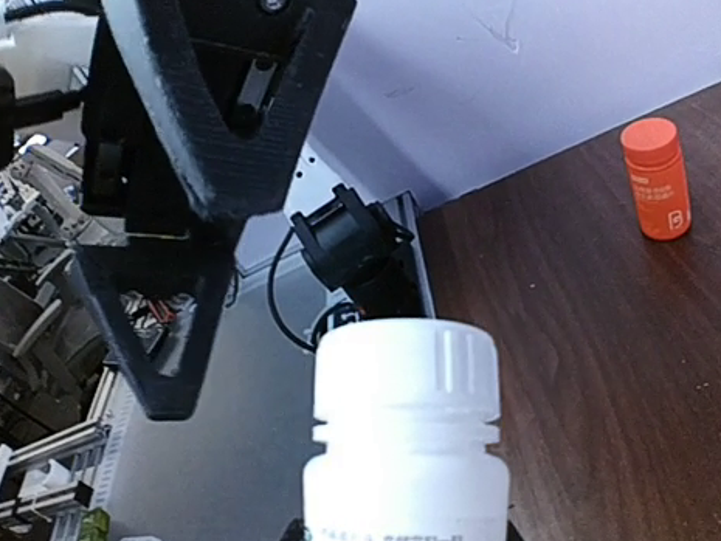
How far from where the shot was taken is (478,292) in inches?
20.75

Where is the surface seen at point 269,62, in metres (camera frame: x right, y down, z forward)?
(-0.024, -0.052, 0.124)

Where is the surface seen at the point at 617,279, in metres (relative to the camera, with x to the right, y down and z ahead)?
(0.235, 0.009, 0.442)

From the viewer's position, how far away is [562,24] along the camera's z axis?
0.582 m

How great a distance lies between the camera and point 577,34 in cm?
59.0

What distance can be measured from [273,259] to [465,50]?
0.382 metres

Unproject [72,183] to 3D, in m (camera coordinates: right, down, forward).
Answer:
(-0.715, -0.210, 1.160)

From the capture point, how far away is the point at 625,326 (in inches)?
15.91

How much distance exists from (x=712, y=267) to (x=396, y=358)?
0.442 m

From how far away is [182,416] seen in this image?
0.156 meters

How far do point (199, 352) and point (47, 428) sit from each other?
290.1cm

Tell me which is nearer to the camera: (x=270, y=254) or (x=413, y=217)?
(x=413, y=217)

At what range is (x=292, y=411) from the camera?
0.536 metres

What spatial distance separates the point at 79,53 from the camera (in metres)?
0.146

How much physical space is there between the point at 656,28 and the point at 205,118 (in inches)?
27.73

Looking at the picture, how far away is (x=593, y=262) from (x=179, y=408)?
1.397 ft

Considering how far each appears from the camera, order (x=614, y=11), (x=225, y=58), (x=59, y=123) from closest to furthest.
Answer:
(x=225, y=58) < (x=59, y=123) < (x=614, y=11)

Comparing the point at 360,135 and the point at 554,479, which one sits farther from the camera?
the point at 360,135

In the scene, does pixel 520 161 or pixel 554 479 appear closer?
pixel 554 479

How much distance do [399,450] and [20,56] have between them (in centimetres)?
16.0

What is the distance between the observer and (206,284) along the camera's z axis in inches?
7.56

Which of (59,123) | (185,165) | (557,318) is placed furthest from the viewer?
(557,318)

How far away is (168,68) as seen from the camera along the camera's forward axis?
0.316ft
